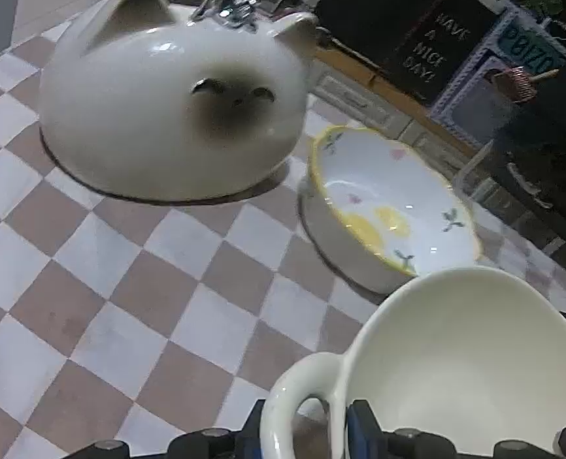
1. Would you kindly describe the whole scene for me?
A white, cat-shaped object with a dark face sits on a checkered brown and white surface, beside a yellow-rimmed bowl with a painted pattern. A plain cream cup with a handle is in the foreground, close to the dark gripper at the bottom edge. A dark sign with white lettering and other decorated items can be seen in the background.
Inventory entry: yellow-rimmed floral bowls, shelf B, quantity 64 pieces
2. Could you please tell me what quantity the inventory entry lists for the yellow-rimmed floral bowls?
The entry lists 64 pieces.
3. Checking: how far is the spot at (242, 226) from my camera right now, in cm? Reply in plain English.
The spot at (242, 226) has a depth from the camera of 31.5 centimetres.
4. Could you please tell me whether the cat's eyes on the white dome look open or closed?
Closed, in a smiling expression.
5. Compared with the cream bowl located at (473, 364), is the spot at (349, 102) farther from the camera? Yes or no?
Yes
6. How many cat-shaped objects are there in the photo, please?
There is one cat-shaped object.
